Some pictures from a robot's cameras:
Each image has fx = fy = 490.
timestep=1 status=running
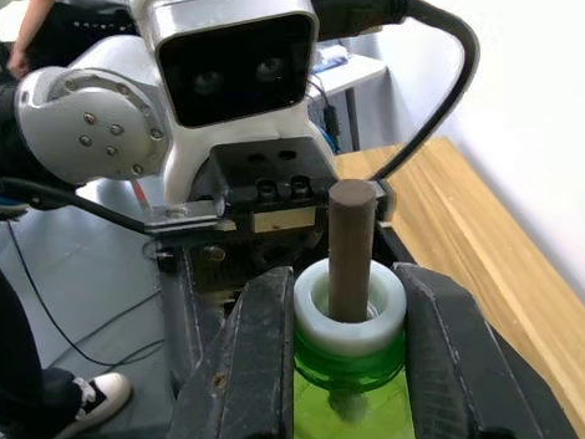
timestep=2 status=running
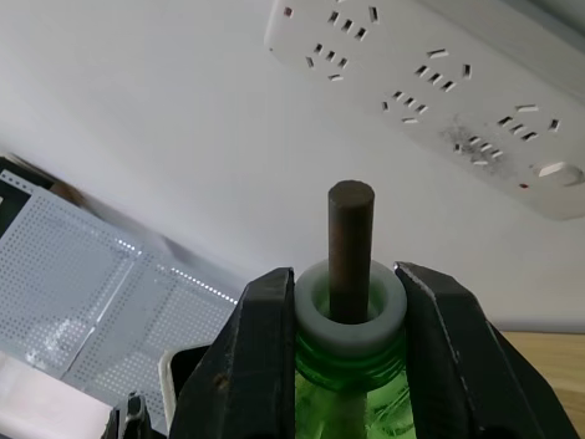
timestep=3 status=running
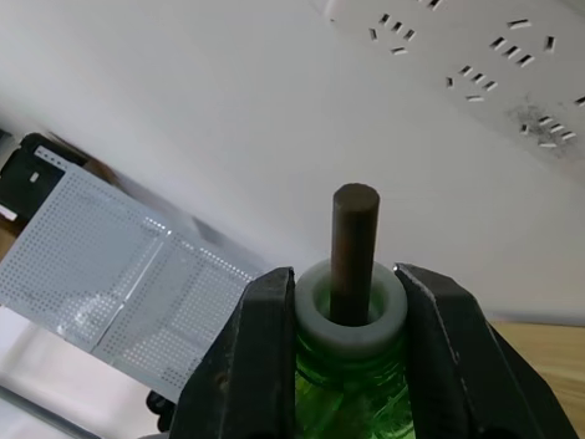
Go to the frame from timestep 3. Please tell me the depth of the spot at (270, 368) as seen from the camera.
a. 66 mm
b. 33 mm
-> a
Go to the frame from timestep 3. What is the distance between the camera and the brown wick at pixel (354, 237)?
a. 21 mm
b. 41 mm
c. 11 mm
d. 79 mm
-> d
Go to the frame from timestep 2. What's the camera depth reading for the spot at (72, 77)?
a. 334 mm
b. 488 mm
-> b
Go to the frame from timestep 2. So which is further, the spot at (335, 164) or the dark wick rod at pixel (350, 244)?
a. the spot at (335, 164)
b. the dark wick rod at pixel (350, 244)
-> a
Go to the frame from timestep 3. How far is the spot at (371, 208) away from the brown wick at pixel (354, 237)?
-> 6 mm
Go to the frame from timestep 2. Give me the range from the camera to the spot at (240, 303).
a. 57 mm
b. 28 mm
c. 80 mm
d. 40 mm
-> c
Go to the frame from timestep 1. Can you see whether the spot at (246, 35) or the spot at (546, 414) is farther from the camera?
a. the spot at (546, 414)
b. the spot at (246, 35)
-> b
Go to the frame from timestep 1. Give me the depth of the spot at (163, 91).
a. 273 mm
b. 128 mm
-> b
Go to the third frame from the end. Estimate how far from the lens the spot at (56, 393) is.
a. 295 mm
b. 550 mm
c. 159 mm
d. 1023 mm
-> d
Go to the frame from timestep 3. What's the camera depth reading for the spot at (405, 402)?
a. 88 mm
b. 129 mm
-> a
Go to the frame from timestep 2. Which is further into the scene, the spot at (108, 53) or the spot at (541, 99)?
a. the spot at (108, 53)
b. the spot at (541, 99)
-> a
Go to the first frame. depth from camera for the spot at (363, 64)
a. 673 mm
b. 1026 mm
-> b
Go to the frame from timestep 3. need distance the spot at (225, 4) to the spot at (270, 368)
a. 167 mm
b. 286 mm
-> b
